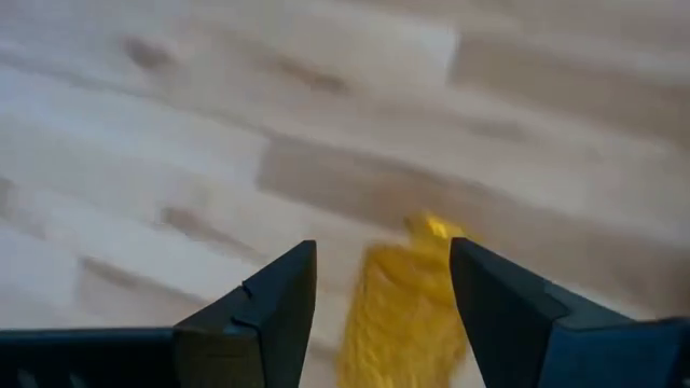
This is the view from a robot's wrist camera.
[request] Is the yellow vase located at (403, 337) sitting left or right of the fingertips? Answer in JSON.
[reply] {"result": "right"}
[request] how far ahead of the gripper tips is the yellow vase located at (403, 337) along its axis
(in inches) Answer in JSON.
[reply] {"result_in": 3.3}
